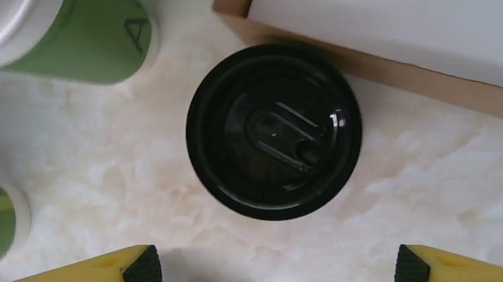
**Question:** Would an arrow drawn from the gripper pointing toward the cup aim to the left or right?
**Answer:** left

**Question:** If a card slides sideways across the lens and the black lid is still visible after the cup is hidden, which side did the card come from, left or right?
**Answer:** left

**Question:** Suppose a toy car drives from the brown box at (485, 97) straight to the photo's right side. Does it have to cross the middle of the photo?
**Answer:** no

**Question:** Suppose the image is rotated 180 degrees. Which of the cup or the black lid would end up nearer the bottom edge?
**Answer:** the cup

